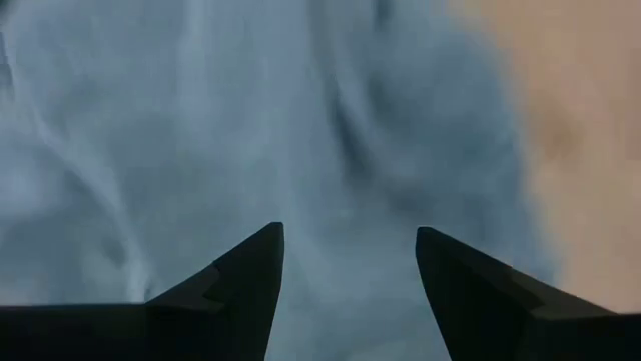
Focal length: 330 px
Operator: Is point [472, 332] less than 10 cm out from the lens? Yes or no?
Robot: yes
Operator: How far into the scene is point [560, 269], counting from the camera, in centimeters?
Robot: 20.2 cm
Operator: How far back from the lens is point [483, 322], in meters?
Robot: 0.070 m
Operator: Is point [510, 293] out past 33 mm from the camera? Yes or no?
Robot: yes
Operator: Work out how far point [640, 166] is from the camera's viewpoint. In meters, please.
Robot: 0.191 m
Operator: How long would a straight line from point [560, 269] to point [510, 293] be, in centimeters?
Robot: 18.3 cm
